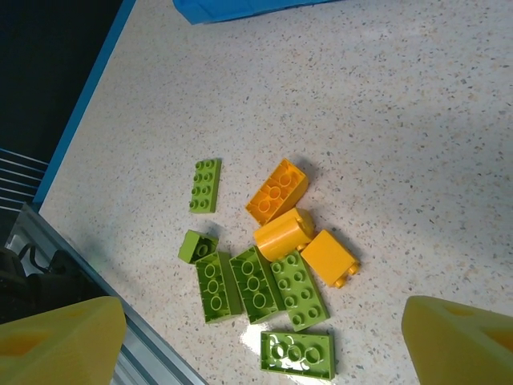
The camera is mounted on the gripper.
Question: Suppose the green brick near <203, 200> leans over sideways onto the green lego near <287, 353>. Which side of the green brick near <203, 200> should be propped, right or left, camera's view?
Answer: right

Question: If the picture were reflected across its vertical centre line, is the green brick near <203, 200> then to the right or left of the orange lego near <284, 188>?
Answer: right

